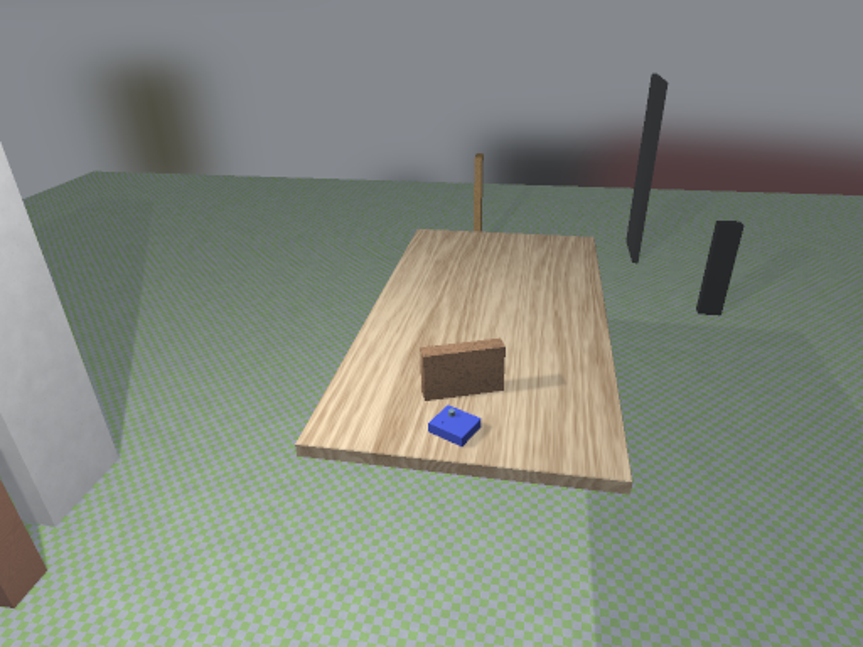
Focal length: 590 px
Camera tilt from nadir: 60°
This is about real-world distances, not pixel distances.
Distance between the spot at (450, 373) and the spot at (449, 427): 11.4 cm
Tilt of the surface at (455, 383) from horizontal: 90°
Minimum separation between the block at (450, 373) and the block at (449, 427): 4.4 cm
